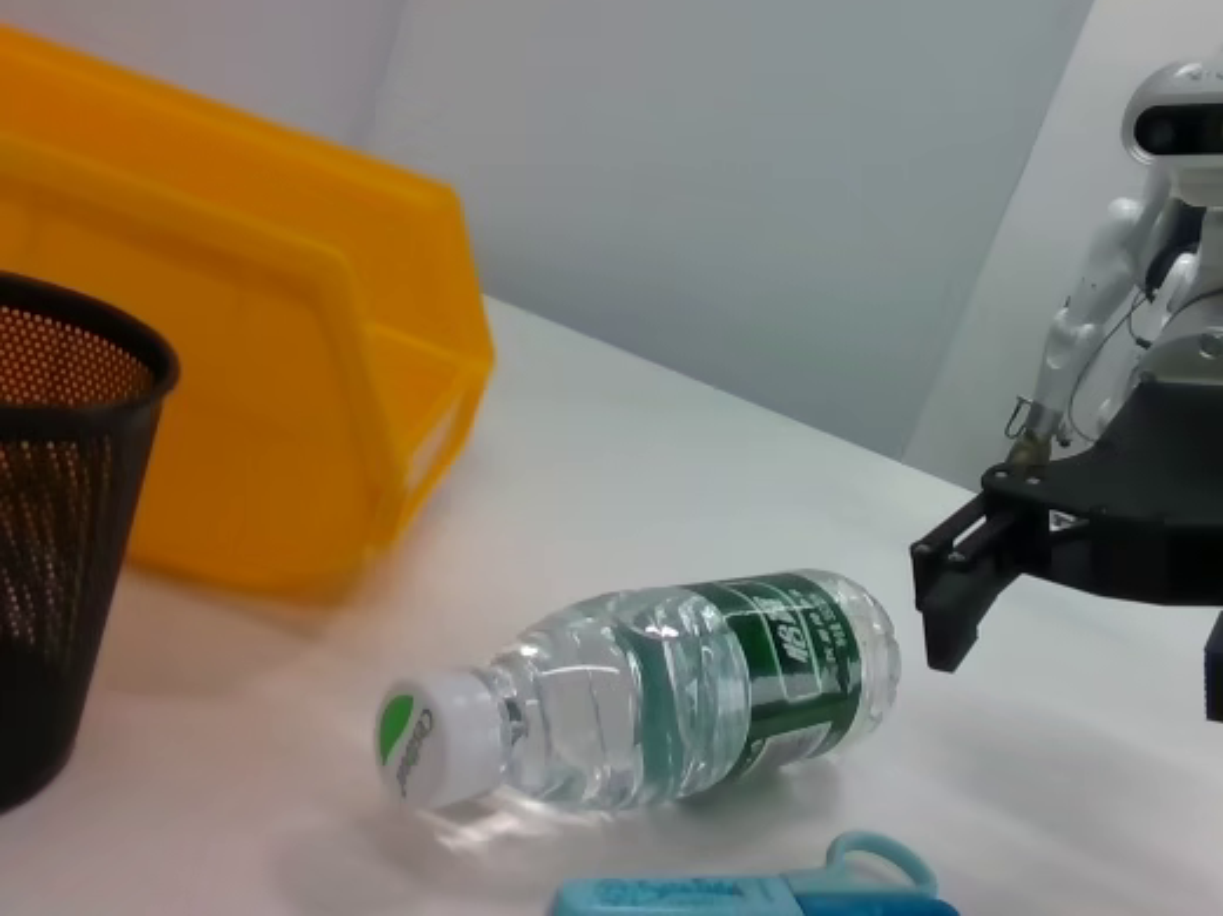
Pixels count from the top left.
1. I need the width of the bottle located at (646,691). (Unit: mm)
59 mm
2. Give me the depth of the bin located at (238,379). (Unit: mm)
418 mm
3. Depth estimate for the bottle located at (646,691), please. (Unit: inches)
15.2 in
